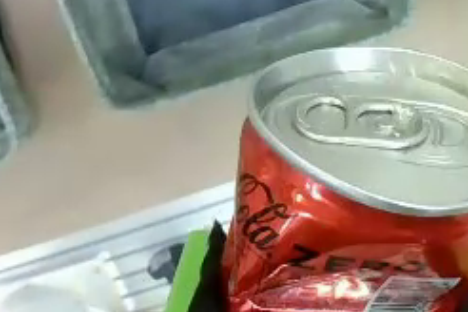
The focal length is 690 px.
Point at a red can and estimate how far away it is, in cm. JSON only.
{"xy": [381, 156], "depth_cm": 11.4}
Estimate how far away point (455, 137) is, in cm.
12.1
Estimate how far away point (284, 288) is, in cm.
11.8
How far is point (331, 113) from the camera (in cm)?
12.2
